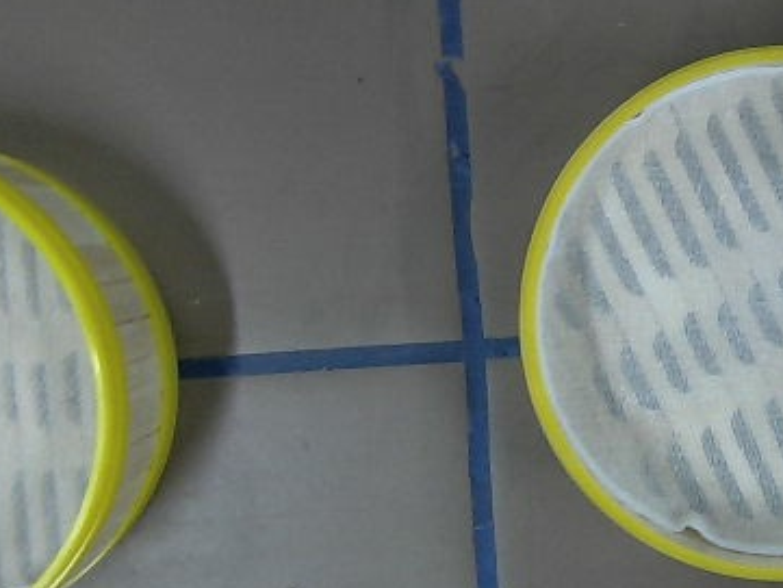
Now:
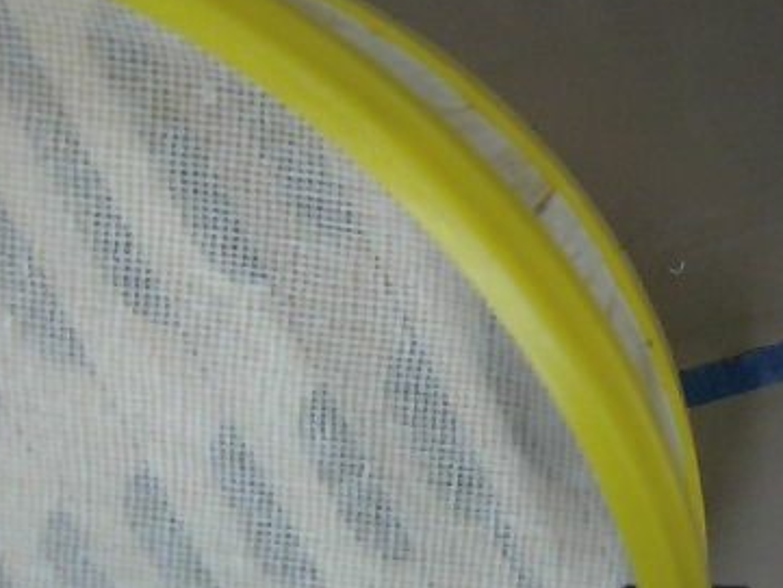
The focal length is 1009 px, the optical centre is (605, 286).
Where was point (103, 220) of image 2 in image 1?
out of view
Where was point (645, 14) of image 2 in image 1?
[204, 171]
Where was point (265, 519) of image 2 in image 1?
out of view
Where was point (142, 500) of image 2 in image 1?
out of view
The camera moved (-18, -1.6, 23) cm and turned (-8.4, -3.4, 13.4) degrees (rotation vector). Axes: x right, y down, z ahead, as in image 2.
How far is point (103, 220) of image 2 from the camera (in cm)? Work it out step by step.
Same point in image 1: out of view, so can't triangulate
Estimated depth ≈ 15.4 cm
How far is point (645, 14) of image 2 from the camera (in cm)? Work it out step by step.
Same point in image 1: (204, 171)
Lens distortion: small
Without the rotation = (204, 171) rotated by (8.4, 3.4, -13.4) degrees = (231, 114)
Disparity in x = 231 − 645 = -414 px
Pixels from centre = 231 − 605 = -374 px
Depth = (focal length × move right − pixels from centre × move ahead) / disparity = (1009 × (-18) − (-374) × 23) / (-414) = (-18162 − (-8602)) / (-414) = -9560 / (-414) = 23.1 cm
